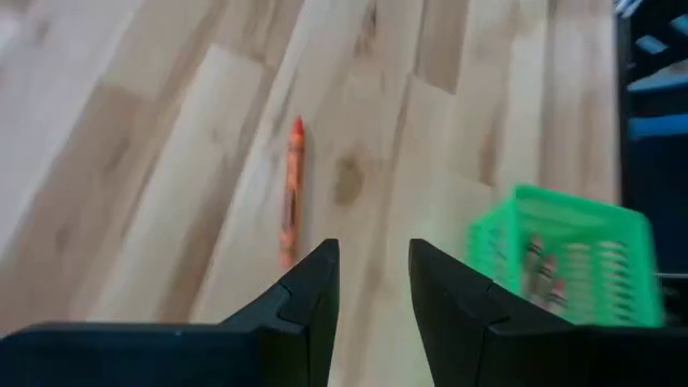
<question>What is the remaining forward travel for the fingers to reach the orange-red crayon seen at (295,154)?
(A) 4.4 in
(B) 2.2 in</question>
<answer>A</answer>
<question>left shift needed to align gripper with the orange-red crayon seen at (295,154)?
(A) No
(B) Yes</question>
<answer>B</answer>
